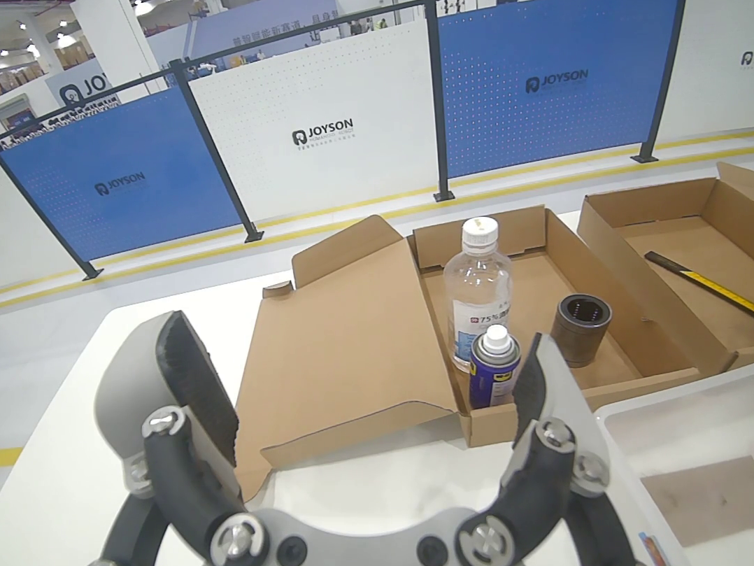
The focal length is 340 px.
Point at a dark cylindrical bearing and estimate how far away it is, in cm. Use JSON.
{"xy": [582, 327], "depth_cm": 33.2}
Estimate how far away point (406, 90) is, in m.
2.002
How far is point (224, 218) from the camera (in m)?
2.488
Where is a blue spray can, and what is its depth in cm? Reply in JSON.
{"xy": [494, 369], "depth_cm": 29.8}
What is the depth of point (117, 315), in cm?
64.8
